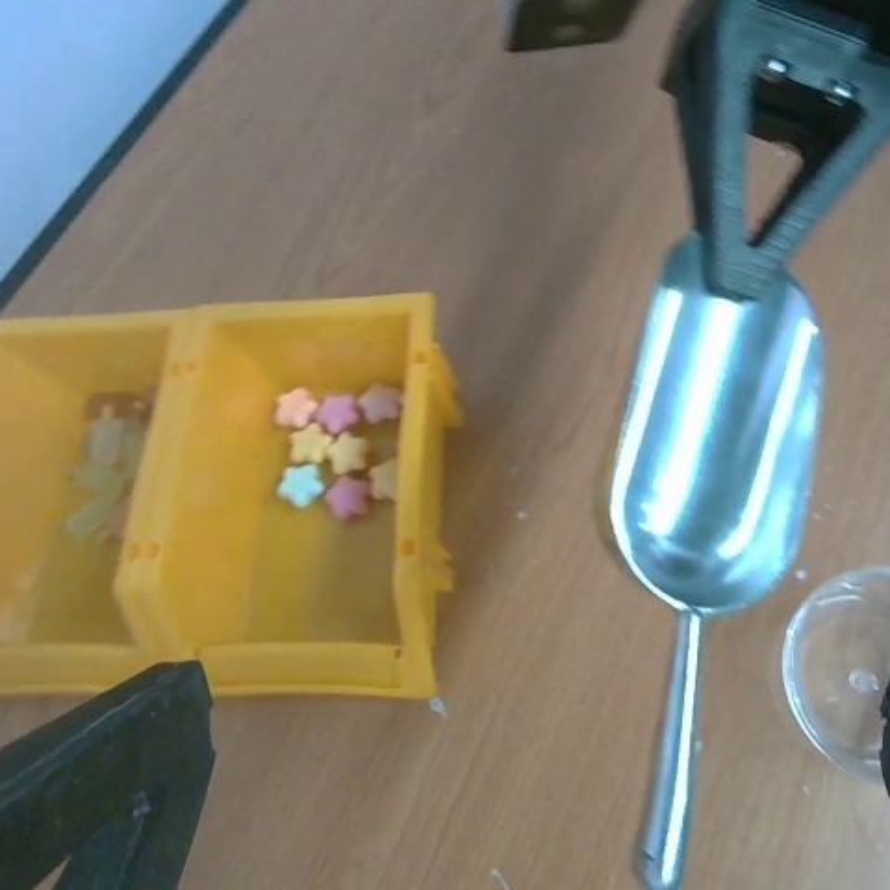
[request] Making a two-panel strip of the candies at pixel (336,445) and the metal scoop at pixel (720,445) arranged as they are in the photo, which panel goes on the right, the candies at pixel (336,445) or the metal scoop at pixel (720,445)? Answer in JSON.
[reply] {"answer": "the metal scoop"}
[request] If you sort the metal scoop at pixel (720,445) and the candies at pixel (336,445) by negative x ascending, which is at index 0, the candies at pixel (336,445) or the metal scoop at pixel (720,445)? Answer in JSON.
[reply] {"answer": "the metal scoop"}
[request] If a radar at the camera scanned the scene, which of the metal scoop at pixel (720,445) or the candies at pixel (336,445) would give the longer echo delay? Answer in JSON.
[reply] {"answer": "the candies"}
[request] If a photographer sorted just the candies at pixel (336,445) and the metal scoop at pixel (720,445) into near and far layers, would the metal scoop at pixel (720,445) go in the background or the foreground? Answer in JSON.
[reply] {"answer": "the foreground"}
